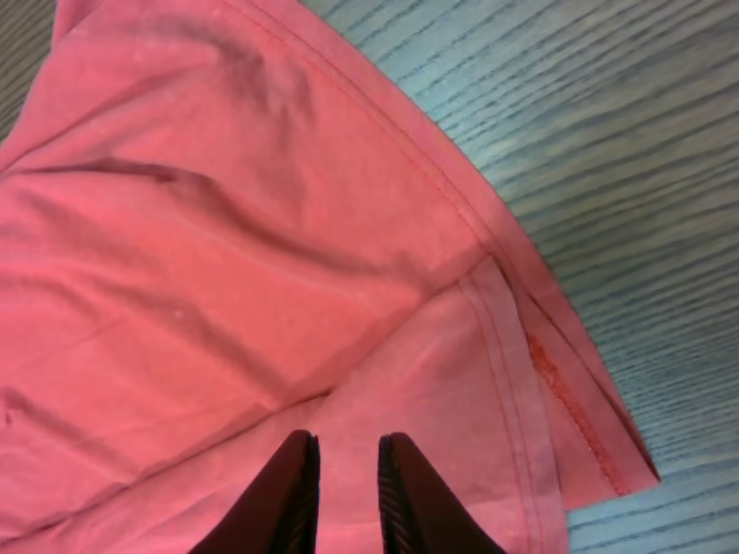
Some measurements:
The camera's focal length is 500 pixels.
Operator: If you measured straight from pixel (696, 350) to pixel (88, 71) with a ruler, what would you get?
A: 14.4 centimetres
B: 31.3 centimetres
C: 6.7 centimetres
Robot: B: 31.3 centimetres
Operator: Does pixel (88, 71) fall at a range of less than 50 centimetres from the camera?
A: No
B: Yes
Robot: B: Yes
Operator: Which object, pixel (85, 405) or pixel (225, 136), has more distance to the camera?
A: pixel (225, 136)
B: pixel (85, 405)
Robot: B: pixel (85, 405)
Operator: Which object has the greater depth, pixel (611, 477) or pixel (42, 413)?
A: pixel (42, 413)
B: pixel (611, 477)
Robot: A: pixel (42, 413)
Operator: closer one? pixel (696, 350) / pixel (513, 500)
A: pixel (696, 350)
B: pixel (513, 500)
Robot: A: pixel (696, 350)
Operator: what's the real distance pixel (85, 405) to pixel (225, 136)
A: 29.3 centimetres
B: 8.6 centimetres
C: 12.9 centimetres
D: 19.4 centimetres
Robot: D: 19.4 centimetres
